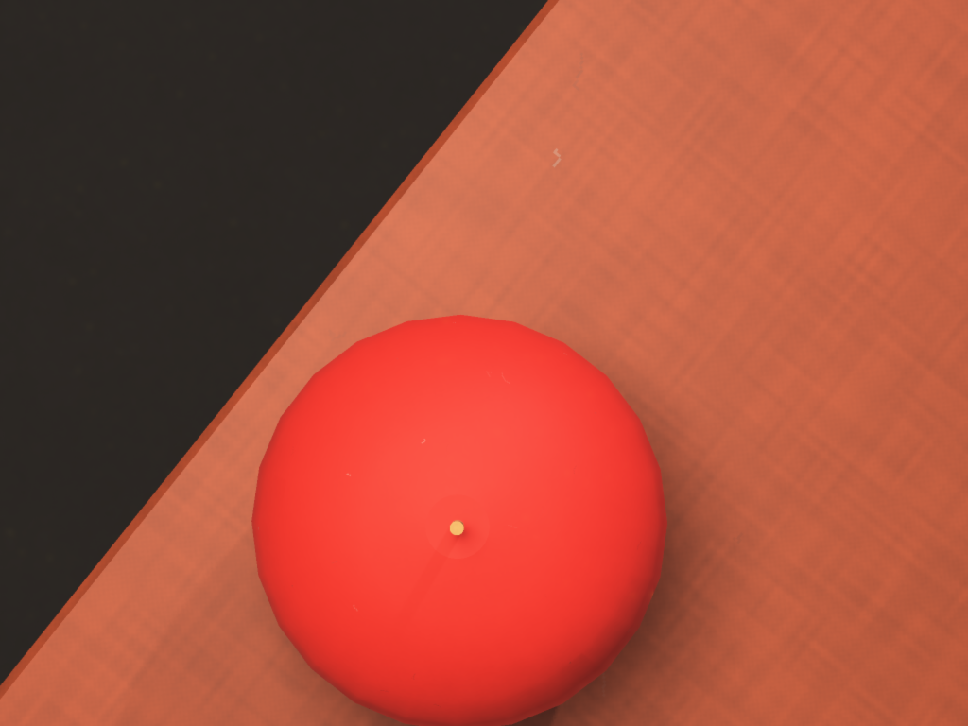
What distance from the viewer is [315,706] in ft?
1.709

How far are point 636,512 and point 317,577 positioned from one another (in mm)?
61

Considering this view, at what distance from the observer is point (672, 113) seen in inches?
20.70

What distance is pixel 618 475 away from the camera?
1.510 feet

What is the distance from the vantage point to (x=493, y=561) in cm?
44.8

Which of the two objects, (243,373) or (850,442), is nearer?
(850,442)

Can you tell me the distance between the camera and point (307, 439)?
462mm

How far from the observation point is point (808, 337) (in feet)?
1.719

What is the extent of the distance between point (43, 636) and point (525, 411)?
0.431 ft

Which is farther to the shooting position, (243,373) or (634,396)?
(243,373)

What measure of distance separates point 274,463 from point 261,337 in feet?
2.893

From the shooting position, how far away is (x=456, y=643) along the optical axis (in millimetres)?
451

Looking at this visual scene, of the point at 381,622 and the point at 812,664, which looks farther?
the point at 812,664

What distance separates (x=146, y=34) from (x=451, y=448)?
3.089 feet

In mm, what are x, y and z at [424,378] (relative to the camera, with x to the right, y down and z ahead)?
(-11, 3, 458)

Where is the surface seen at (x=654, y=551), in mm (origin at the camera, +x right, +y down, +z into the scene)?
(33, 36, 470)

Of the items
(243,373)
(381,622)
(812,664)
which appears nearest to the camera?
(381,622)

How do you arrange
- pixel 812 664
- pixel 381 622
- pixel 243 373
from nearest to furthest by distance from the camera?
pixel 381 622
pixel 812 664
pixel 243 373

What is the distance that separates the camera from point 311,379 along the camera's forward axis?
0.480 m

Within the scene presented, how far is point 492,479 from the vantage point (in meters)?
0.449

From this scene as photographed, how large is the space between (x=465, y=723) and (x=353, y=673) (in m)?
0.025

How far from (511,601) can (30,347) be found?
0.933 meters

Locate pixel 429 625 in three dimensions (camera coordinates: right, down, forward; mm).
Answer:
(-10, 48, 450)
